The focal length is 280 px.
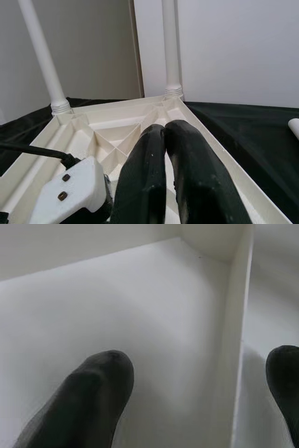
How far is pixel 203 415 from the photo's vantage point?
4.11 inches

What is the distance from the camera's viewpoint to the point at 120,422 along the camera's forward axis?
0.100 m

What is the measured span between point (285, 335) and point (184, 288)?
52mm

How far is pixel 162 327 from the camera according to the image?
4.98 inches

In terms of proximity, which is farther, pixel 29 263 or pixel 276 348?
pixel 29 263

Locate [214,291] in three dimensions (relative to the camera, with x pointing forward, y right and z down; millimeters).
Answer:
(135, 32, -22)

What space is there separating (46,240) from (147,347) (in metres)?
0.068

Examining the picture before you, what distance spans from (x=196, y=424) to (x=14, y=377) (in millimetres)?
76

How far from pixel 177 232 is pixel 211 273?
0.029 metres

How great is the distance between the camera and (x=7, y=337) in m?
0.129

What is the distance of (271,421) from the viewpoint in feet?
0.316

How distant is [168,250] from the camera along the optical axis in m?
0.147

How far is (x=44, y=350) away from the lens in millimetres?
125

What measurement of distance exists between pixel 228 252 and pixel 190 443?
0.308 ft

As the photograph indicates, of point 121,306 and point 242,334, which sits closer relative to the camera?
point 242,334

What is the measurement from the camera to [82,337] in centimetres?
12.8

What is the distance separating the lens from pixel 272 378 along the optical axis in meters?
0.090

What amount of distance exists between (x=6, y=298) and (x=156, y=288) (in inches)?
2.80

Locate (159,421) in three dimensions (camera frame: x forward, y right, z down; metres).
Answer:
(0.104, 0.004, 0.032)

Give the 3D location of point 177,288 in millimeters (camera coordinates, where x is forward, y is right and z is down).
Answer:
(137, 14, -24)
